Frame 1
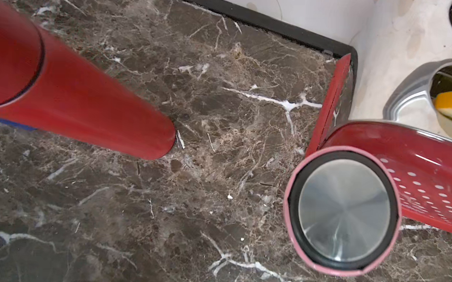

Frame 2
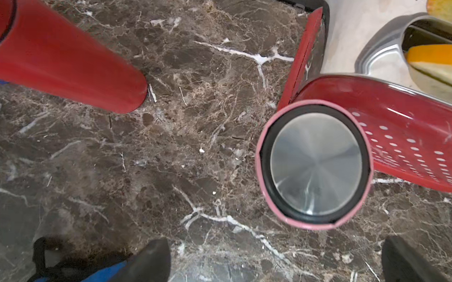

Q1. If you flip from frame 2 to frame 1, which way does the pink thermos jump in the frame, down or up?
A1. down

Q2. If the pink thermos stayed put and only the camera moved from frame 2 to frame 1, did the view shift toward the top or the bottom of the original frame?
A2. the top

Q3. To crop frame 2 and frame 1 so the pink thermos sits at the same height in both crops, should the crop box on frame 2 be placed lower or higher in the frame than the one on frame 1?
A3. higher

